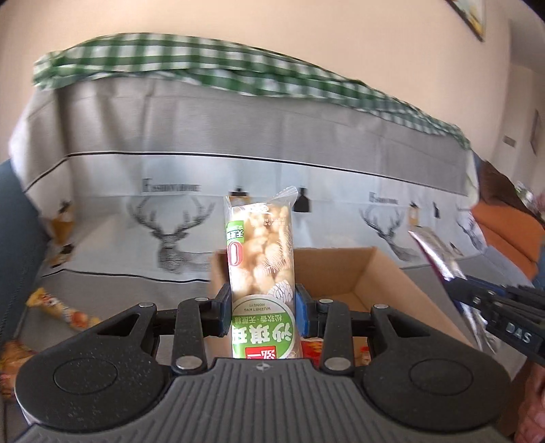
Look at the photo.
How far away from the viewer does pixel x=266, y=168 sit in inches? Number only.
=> 23.3
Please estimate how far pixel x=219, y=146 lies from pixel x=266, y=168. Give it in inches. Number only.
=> 4.9
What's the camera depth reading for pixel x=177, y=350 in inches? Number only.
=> 2.5
